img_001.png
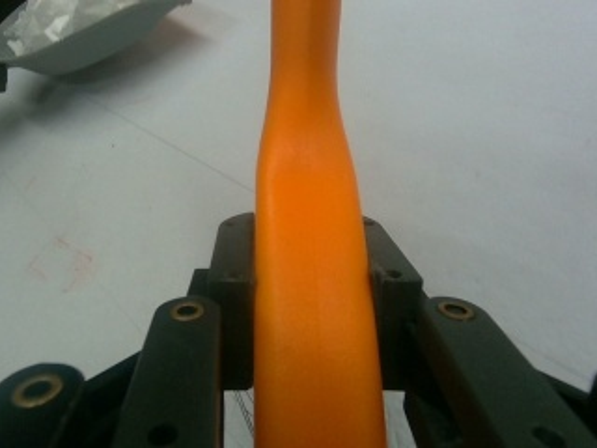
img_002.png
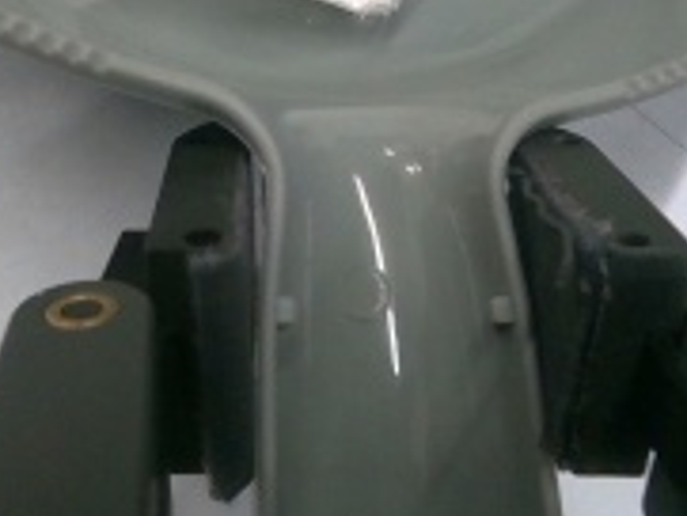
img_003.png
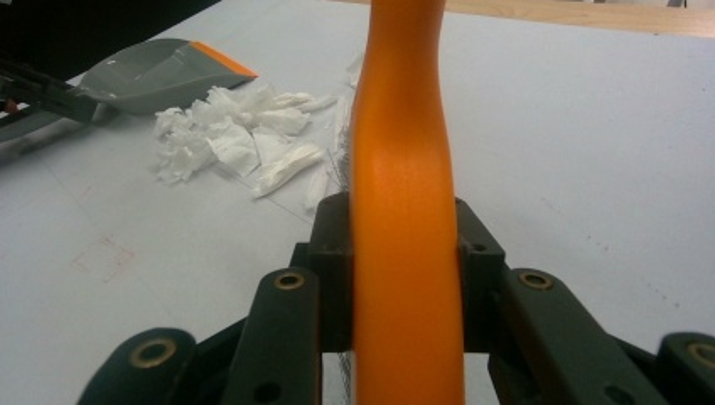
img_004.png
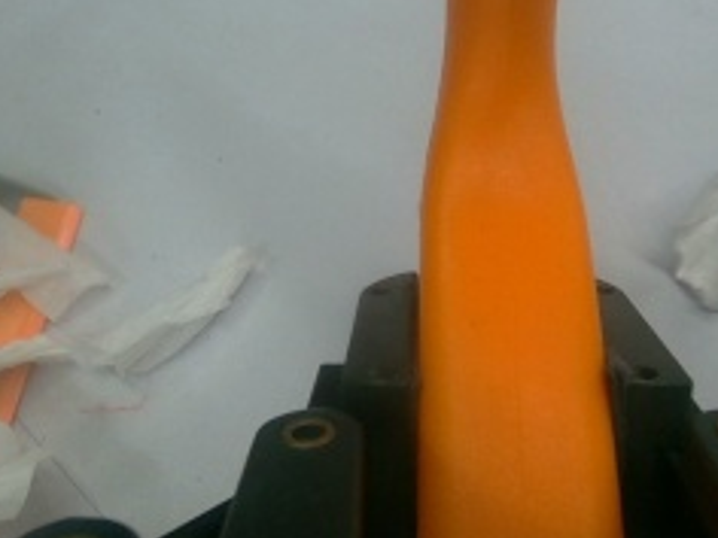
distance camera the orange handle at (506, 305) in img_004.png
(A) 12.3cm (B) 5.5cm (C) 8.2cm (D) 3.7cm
(C)
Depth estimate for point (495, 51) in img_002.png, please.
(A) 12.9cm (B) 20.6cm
(A)
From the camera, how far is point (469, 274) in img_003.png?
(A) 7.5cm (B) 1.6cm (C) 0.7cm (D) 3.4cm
(A)
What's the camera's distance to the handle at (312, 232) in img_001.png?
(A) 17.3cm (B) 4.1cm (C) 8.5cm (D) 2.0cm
(C)
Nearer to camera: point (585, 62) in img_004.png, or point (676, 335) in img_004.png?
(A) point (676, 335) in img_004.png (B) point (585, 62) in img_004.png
(A)
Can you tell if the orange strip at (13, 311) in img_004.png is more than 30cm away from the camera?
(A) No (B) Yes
(A)
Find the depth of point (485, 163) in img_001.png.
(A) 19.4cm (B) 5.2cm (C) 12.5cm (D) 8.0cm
(A)
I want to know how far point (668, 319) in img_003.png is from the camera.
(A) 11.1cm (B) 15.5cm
(B)
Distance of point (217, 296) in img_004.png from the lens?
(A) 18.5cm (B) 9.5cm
(A)
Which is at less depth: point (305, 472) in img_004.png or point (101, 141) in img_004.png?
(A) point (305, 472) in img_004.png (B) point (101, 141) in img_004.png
(A)
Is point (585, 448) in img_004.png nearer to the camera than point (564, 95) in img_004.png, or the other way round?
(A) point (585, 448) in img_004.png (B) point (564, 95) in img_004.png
(A)
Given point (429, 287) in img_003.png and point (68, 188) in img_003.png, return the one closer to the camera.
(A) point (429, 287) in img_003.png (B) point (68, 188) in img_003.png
(A)
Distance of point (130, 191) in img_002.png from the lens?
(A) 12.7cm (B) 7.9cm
(A)
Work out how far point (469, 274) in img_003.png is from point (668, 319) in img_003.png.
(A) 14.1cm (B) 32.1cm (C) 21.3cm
(A)
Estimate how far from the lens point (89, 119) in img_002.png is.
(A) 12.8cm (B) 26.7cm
(A)
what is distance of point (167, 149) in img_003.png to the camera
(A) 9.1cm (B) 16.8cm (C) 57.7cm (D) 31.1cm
(D)
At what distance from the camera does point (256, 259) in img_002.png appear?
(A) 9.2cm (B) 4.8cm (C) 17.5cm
(A)
